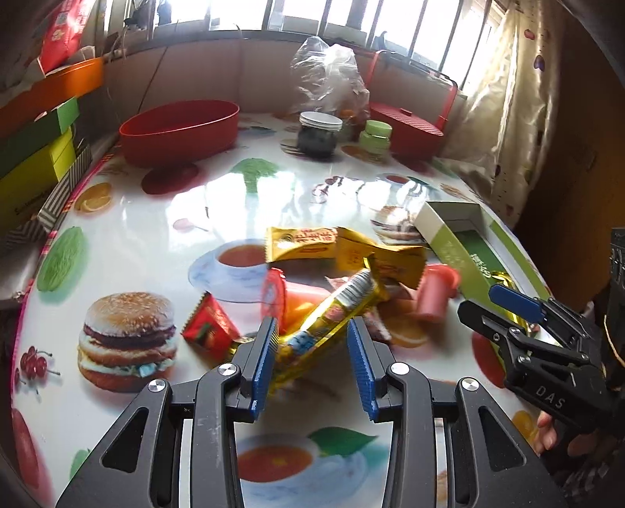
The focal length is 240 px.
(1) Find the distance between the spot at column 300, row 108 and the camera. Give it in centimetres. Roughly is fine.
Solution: 41
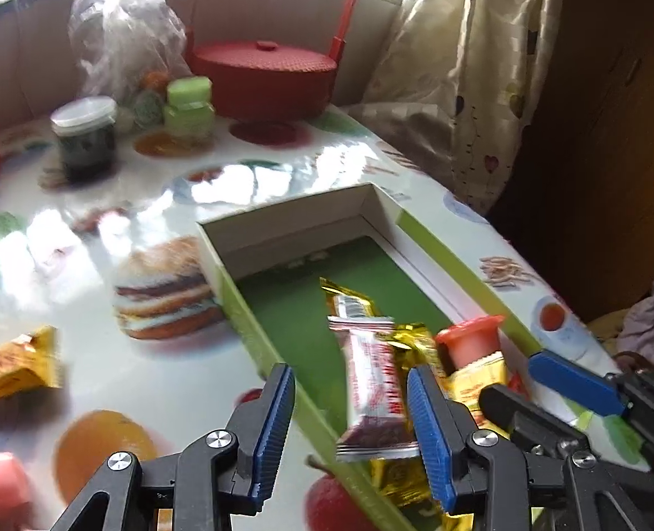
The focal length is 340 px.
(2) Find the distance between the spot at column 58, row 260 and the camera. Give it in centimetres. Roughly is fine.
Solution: 20
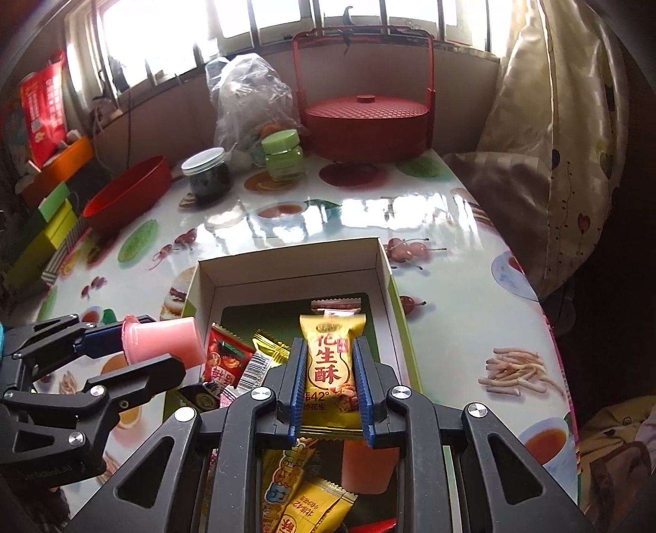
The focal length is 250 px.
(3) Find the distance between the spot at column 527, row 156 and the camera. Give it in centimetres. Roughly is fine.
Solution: 37
